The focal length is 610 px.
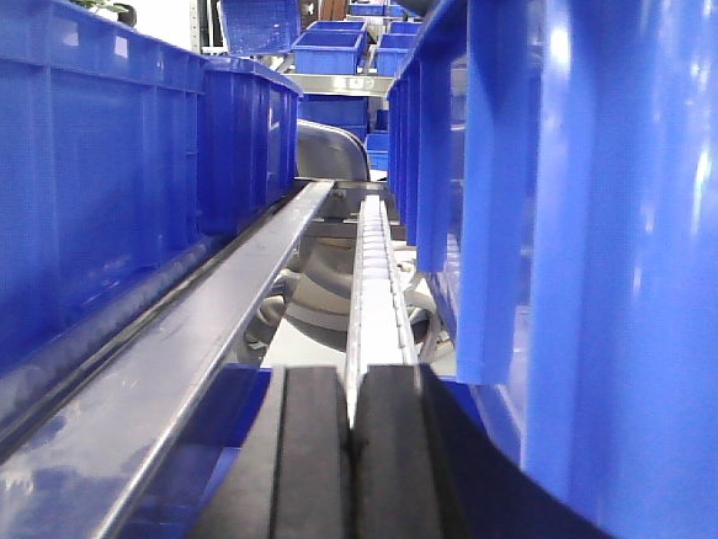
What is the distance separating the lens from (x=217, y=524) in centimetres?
7.3

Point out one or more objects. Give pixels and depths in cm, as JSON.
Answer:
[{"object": "very close blue bin wall", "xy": [618, 213], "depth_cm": 15.0}]

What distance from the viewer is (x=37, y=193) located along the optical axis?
277 mm

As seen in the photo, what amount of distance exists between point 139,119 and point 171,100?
6.1cm

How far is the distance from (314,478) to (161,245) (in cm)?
39.1

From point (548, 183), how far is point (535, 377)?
5.5cm

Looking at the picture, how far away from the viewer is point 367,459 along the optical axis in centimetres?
8.4

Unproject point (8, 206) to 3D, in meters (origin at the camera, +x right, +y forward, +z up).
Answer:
(-0.150, 0.259, 0.027)

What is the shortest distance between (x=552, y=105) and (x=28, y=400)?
0.800 feet

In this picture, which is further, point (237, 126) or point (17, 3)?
point (237, 126)

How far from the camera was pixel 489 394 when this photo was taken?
267 millimetres

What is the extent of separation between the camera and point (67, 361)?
29.9 centimetres

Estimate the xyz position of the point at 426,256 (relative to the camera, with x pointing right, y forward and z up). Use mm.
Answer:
(51, 457, 10)

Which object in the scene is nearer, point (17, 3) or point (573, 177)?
point (573, 177)

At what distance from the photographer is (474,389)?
0.928ft

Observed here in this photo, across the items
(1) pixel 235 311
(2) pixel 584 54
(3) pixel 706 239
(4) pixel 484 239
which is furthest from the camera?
(1) pixel 235 311

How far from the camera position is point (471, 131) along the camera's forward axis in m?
0.24

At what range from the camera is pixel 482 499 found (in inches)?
2.90
